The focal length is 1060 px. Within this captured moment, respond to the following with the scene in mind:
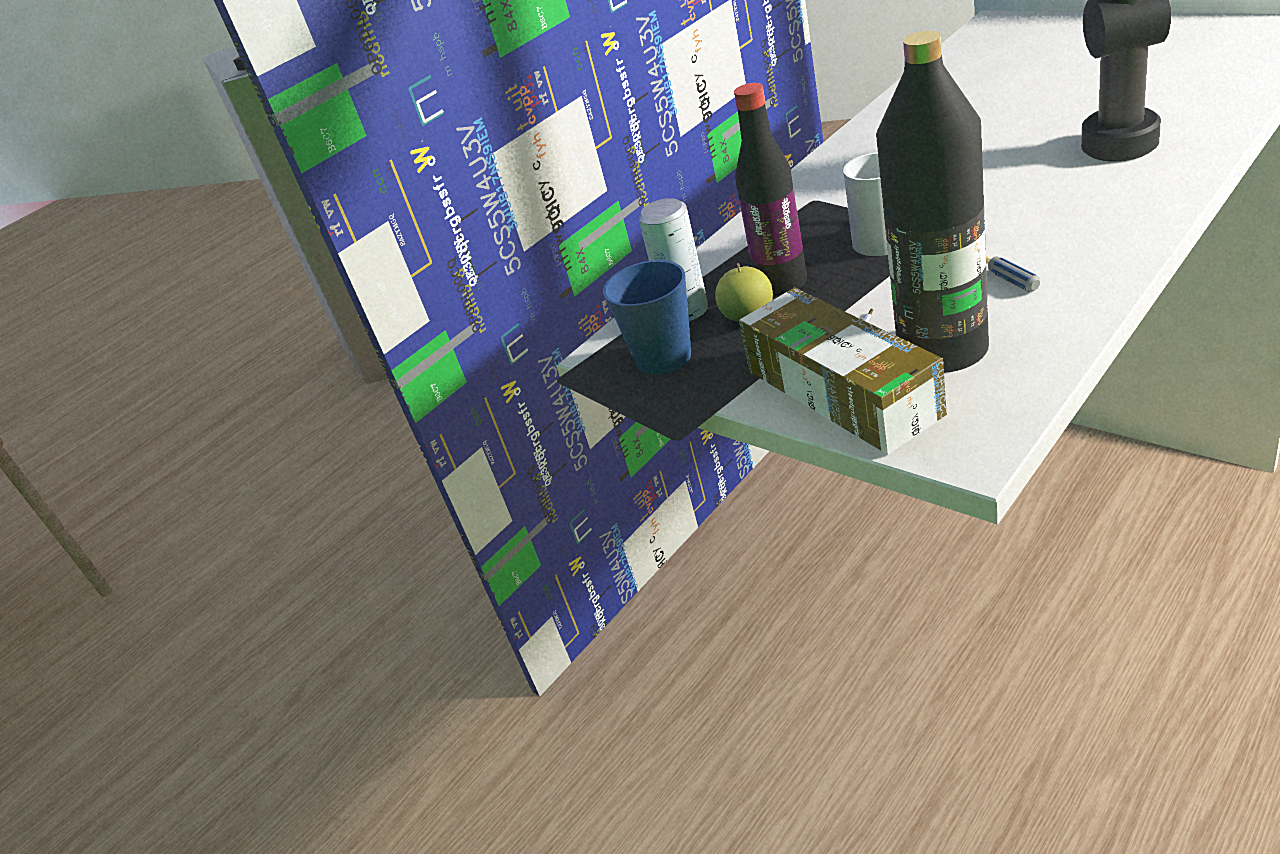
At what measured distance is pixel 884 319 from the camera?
1.114 meters

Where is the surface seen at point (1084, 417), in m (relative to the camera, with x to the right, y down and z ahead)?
(0.884, -0.019, 2.102)

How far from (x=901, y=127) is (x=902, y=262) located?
129mm

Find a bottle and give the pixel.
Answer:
(934, 209)

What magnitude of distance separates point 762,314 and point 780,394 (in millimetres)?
82

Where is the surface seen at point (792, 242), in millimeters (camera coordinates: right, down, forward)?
(168, -203, 1163)

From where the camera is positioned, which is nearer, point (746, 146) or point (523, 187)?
point (746, 146)

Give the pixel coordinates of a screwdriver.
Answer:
[1013, 273]

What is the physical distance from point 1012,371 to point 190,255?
3.573m

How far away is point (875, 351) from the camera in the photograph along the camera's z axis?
0.961m

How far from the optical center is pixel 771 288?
3.769 ft

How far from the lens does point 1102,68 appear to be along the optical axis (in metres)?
1.224

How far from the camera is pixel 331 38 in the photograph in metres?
1.267

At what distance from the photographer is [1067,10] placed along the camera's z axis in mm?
1651

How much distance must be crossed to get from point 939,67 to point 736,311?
0.349 meters

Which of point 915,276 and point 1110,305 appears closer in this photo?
point 915,276

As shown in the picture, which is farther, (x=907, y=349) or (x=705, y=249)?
(x=705, y=249)

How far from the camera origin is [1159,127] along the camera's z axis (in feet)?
4.084

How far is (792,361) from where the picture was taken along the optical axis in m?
1.006
